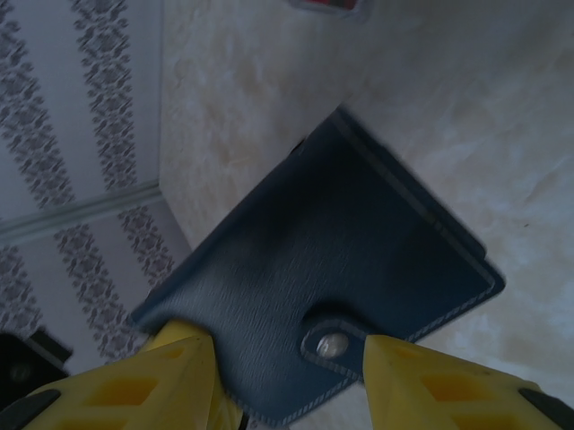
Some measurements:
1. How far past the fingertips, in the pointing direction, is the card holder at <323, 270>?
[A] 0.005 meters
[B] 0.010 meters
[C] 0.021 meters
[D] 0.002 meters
C
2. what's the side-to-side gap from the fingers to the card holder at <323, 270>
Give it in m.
Right 0.010 meters.
